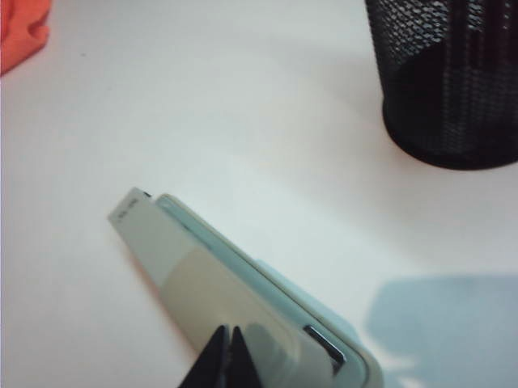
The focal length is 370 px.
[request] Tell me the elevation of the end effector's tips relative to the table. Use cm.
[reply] about 6.9 centimeters
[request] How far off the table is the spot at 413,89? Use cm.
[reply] about 3.3 centimeters
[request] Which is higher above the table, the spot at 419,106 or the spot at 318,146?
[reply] the spot at 419,106
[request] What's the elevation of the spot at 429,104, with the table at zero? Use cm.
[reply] about 2.7 centimeters
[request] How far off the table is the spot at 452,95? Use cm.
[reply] about 3.3 centimeters
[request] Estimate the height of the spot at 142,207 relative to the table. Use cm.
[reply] about 2.0 centimeters
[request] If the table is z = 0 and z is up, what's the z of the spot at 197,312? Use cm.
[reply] about 4.3 centimeters
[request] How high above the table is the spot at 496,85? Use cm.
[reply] about 3.6 centimeters
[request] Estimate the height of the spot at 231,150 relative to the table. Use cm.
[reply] about 0.0 centimeters
